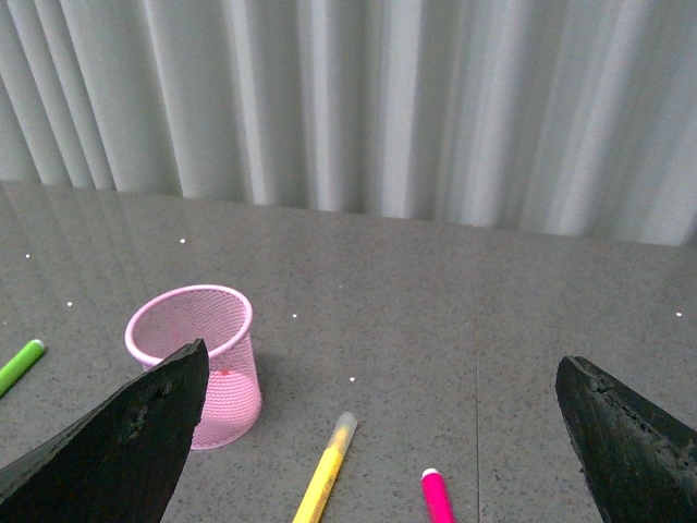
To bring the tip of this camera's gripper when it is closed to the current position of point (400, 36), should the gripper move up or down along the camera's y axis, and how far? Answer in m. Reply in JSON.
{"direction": "up", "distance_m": 0.322}

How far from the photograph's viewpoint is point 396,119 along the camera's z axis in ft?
2.02

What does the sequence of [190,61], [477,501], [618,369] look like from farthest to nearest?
[190,61] > [618,369] > [477,501]

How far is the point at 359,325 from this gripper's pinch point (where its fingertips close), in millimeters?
360

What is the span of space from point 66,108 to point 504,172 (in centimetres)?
71.3

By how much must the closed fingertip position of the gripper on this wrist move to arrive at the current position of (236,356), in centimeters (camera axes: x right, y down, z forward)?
(-8.7, 4.2, 20.8)

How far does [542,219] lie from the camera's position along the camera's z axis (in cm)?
65.2

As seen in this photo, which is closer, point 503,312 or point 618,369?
point 618,369

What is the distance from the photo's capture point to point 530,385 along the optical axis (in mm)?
388

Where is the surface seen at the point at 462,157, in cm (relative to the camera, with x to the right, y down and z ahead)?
(16.8, -16.2, 64.2)

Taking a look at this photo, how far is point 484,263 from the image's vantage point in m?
0.57

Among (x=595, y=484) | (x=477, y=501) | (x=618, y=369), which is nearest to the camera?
(x=595, y=484)

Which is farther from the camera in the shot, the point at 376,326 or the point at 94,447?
the point at 376,326

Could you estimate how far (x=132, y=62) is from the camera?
2.208ft

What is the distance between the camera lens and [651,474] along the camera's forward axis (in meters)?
0.07

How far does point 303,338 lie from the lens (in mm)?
441

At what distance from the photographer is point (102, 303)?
1.614ft

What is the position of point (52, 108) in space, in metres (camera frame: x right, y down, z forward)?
(-0.493, -0.264, 0.716)

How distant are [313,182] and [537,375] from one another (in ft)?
1.52

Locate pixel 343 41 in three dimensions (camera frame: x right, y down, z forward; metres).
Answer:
(-0.007, -0.305, 0.586)

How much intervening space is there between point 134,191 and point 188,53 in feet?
0.89

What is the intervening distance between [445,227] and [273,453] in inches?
17.29

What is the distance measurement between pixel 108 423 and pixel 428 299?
0.45m

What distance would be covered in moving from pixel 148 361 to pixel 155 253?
1.115 ft

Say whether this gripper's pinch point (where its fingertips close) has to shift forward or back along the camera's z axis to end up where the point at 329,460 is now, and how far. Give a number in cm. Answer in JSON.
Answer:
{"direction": "forward", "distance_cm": 21.4}

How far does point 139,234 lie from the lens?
0.63 metres

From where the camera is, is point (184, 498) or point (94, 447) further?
point (184, 498)
